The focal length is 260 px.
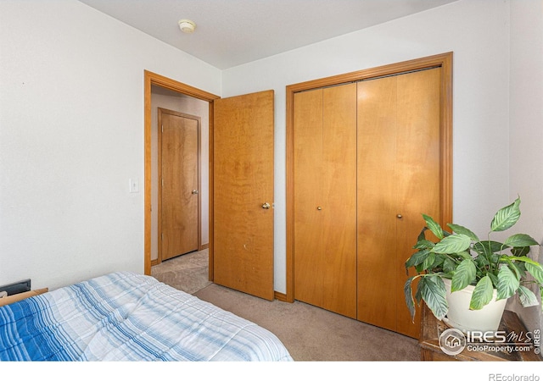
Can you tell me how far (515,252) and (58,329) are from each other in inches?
74.5

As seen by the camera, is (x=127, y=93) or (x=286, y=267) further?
(x=286, y=267)

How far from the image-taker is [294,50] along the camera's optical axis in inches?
98.0

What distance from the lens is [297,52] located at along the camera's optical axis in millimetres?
2477

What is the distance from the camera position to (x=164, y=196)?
12.3 feet

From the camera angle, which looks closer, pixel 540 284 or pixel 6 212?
pixel 540 284

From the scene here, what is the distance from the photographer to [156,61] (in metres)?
2.31

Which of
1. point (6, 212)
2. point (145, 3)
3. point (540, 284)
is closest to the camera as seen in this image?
point (540, 284)

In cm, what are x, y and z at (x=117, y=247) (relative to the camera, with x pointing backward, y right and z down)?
(-206, -123, 46)

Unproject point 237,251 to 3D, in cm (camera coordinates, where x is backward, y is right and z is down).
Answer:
(-282, -37, 67)

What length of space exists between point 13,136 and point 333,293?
258 centimetres

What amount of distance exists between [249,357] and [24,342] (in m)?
0.88

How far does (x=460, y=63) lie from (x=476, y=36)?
176 millimetres

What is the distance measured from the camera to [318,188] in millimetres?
2408

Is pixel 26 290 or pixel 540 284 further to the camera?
pixel 26 290

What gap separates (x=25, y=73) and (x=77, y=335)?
157cm

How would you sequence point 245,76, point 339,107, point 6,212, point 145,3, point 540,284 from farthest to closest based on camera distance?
1. point 245,76
2. point 339,107
3. point 145,3
4. point 6,212
5. point 540,284

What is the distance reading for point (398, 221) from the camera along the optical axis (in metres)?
2.03

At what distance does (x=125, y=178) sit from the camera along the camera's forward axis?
2098 millimetres

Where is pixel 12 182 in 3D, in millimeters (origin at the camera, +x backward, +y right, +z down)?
(-1521, -1525, -47)

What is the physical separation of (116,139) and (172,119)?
1.91 metres

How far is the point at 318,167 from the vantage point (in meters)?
2.40

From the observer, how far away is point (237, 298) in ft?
8.79
